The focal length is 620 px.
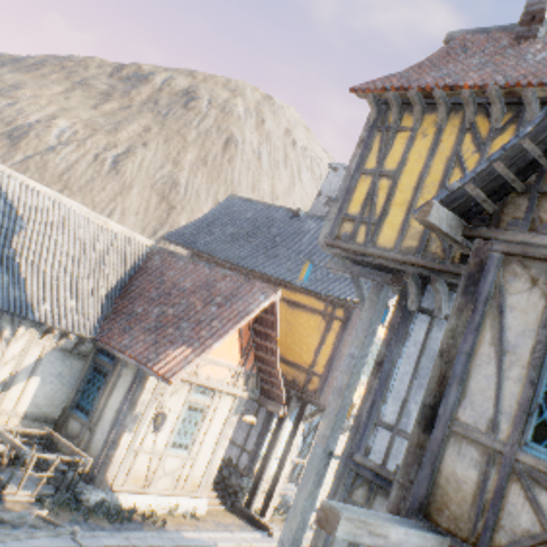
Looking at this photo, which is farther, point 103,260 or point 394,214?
point 103,260

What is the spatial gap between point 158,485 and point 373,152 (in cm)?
1098

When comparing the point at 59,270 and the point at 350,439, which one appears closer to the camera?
the point at 350,439

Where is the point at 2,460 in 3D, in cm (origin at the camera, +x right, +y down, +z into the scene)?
(-617, 411, 1540)

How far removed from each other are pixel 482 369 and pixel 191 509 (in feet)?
45.2

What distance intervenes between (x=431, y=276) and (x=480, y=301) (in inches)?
112

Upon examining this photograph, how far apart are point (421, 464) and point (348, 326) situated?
13.0m

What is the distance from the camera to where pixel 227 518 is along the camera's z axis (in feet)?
64.1

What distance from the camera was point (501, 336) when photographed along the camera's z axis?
6.37 metres

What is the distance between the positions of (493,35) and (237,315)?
9.26 m

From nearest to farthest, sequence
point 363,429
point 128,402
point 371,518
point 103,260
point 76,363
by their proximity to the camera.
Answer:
point 371,518, point 363,429, point 128,402, point 76,363, point 103,260

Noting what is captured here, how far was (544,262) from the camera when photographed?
6.30 meters

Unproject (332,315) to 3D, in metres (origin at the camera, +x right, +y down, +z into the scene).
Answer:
(1.89, 1.15, 19.94)

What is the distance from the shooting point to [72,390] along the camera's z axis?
57.1 ft

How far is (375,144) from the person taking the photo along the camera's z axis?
36.3 feet

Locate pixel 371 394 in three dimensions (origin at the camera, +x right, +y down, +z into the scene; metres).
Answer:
(1.59, 1.84, 10.36)

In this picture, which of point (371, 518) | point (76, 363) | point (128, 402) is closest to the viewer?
point (371, 518)

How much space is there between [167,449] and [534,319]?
12896mm

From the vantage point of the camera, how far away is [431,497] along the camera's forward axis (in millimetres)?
6427

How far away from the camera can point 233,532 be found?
18283 millimetres

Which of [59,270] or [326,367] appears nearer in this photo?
[59,270]

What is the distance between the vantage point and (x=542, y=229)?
640 cm

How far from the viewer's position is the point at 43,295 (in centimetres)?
1599
